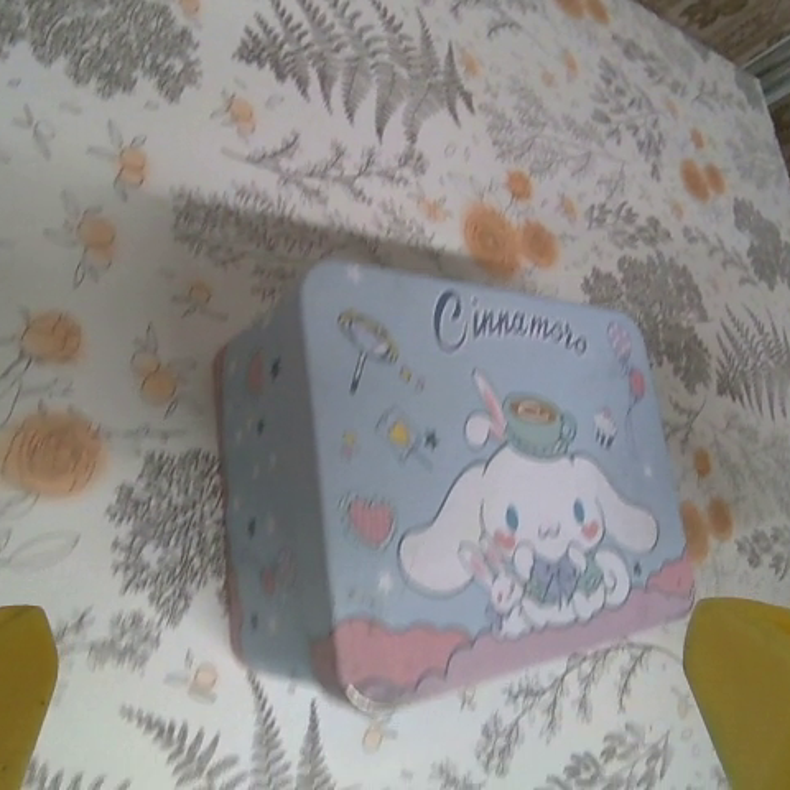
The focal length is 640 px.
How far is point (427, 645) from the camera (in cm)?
18.0
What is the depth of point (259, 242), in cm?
27.3
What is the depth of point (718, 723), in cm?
8.8
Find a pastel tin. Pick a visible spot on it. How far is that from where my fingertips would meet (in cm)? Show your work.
Where the fingertips would meet: at (371, 630), depth ≈ 9.4 cm
Pastel tin: at (455, 509), depth ≈ 19.8 cm
Ahead = object depth - fingertip depth = 19.8 - 9.4 = 10.4 cm
Right of the fingertips ≈ 2.8 cm
Down from the fingertips ≈ 0.1 cm
Total distance = √(ahead² + right² + down²) = √(10.4² + 2.8² + 0.1²) = 10.8 cm
